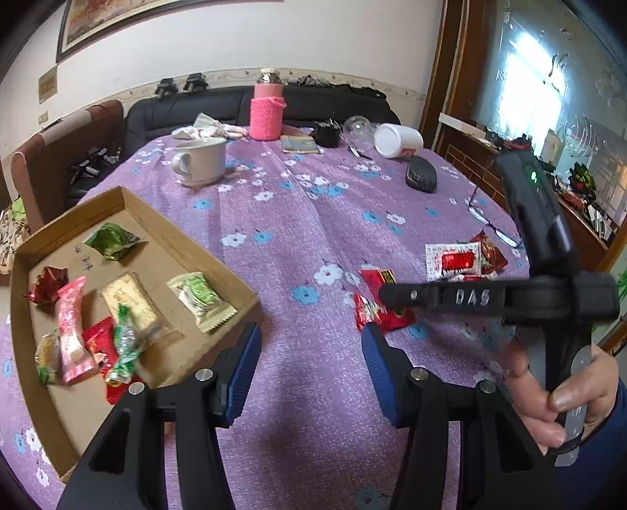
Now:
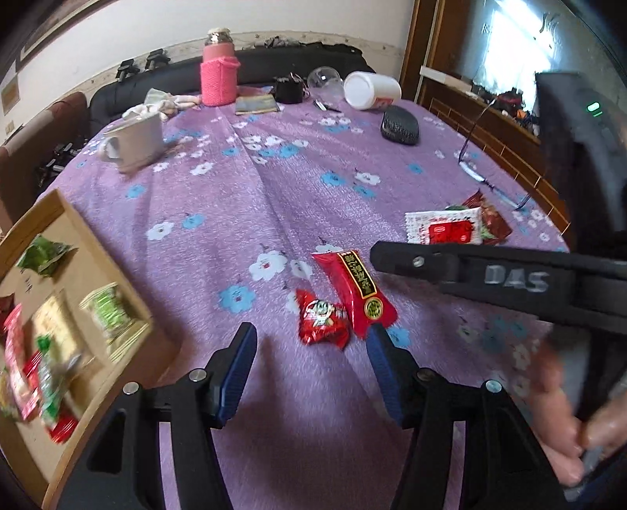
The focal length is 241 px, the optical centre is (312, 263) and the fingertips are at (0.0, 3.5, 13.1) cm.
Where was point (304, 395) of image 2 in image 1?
[351, 378]
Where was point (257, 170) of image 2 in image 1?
[313, 204]
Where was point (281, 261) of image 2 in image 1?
[339, 272]
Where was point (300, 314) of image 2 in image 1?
[355, 307]
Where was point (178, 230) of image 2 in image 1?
[251, 242]
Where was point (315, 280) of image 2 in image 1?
[362, 287]
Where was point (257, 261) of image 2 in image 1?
[320, 270]
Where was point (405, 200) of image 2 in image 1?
[424, 237]
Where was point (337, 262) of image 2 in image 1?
[377, 276]
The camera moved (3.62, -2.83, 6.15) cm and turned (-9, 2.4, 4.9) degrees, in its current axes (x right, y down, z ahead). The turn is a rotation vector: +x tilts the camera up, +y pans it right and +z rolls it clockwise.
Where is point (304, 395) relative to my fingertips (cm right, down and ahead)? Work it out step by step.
Same point in image 1: (351, 378)
Lens distortion: too large to triangulate
Depth ≈ 11.8 cm
Right of the camera ≈ -0.4 cm
Down from the camera ≈ 7.2 cm
Offset = (right, down, depth) − fingertips = (-0.4, 7.2, 11.8) − (0.0, 3.5, 13.1) = (-0.4, 3.7, -1.3) cm
Would the fingertips close on that exact spot? no
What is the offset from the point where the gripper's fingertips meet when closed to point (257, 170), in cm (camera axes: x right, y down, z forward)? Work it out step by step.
Same point in image 1: (313, 204)
Lens distortion: too large to triangulate
Depth ≈ 23.9 cm
Right of the camera ≈ -5.8 cm
Down from the camera ≈ -9.9 cm
Offset = (right, down, depth) − fingertips = (-5.8, -9.9, 23.9) − (0.0, 3.5, 13.1) = (-5.8, -13.4, 10.8) cm
Would the fingertips close on that exact spot? no
